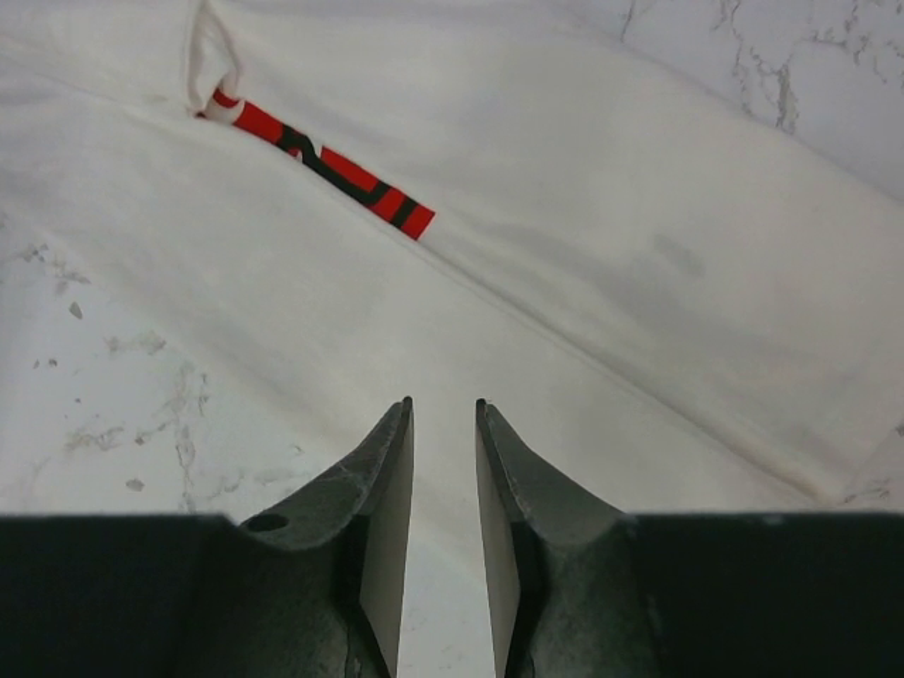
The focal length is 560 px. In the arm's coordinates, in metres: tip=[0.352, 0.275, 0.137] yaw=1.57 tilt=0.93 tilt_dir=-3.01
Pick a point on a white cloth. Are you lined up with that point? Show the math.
White cloth: pixel (639, 271)
Going straight down, the gripper lands at: (489, 395)
Gap right in the picture ≈ 0.071 m
Gap up in the picture ≈ 0.058 m
Picture right, in the arm's axes = (cos(yaw), sin(yaw)) = (cos(1.57), sin(1.57)) = (0.001, 1.000)
Picture up, in the arm's axes = (-sin(yaw), cos(yaw)) = (-1.000, 0.001)
Move = gap right × picture right + gap up × picture up = 0.071 × (0.001, 1.000) + 0.058 × (-1.000, 0.001) = (-0.058, 0.071) m
New position = tip + move = (0.352, 0.275) + (-0.058, 0.071) = (0.294, 0.346) m
Distance to move = √((-0.058)² + 0.071²) = 0.092 m
Lined up (within 0.02 m)? 0.092 ≥ 0.02, so no
